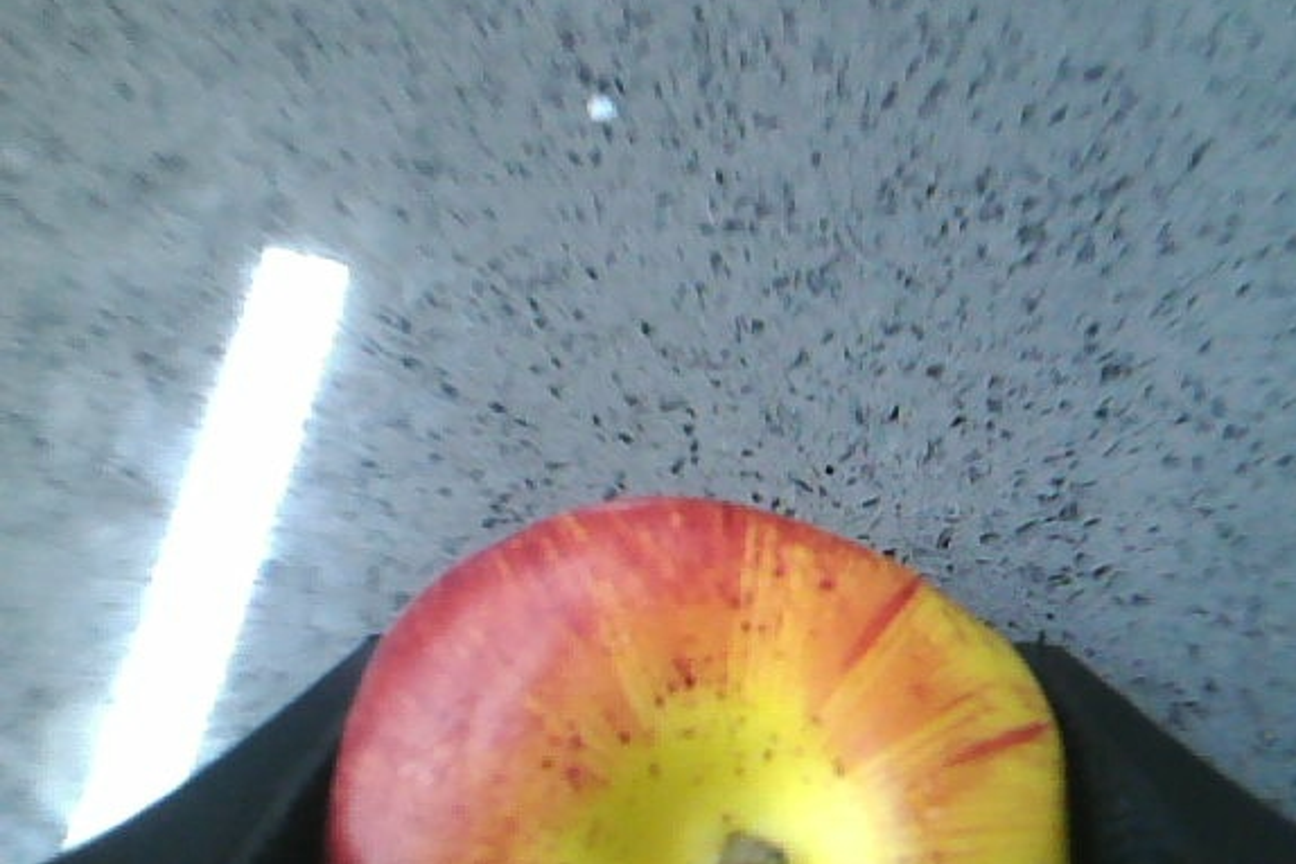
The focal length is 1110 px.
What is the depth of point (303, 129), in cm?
18.7
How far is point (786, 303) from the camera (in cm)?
17.7
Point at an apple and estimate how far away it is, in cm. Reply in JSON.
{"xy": [680, 759], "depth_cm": 9.3}
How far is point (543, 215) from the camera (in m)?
0.182
